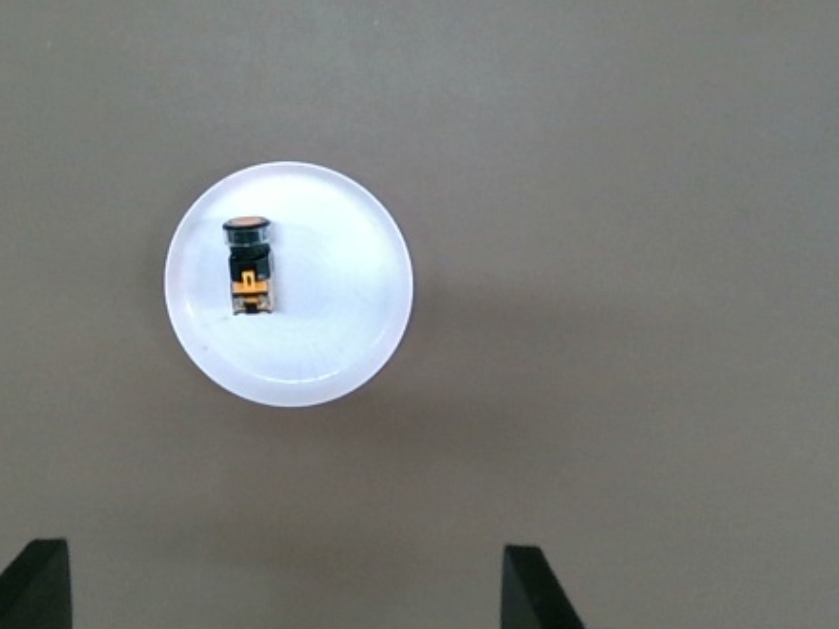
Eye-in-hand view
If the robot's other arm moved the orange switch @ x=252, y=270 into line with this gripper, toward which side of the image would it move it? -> right
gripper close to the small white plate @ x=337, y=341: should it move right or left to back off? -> left
